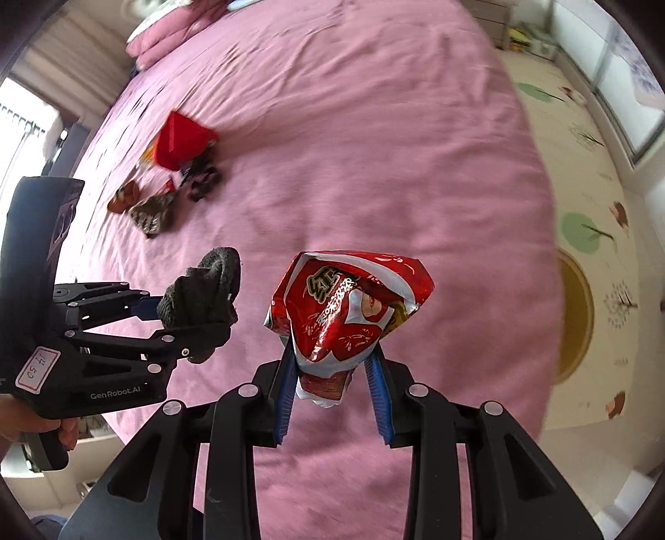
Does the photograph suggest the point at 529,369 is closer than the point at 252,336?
Yes

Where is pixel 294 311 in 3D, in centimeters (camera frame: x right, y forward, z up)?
(-1.6, 11.2, -1.4)

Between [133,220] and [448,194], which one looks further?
[133,220]

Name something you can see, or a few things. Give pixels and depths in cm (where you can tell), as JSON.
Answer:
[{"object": "crumpled red snack bag", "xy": [345, 308], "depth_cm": 10.0}, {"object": "orange-brown sock", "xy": [125, 197], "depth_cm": 37.3}, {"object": "patterned floor", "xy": [582, 233]}, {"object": "small red wrapper", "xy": [168, 187], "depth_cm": 32.6}, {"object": "brown printed sock", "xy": [152, 214], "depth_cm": 31.9}, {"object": "dark red sock", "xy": [202, 183], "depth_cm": 30.2}]

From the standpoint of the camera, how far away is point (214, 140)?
32.5cm

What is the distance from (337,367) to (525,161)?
11.83 inches

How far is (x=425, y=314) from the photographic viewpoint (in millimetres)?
206

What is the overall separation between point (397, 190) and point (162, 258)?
0.331 meters

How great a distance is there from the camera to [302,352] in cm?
10.6

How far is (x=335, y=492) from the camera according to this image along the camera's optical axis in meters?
0.180

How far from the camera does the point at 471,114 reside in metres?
0.230

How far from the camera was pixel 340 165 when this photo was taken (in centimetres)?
25.9

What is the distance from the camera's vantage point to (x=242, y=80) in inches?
14.52

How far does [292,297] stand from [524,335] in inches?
8.21

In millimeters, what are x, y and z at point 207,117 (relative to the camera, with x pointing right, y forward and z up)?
(-235, 373, 309)

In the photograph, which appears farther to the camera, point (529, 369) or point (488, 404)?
point (529, 369)

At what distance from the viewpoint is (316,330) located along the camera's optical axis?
0.348 feet

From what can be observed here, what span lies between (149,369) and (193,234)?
254 mm
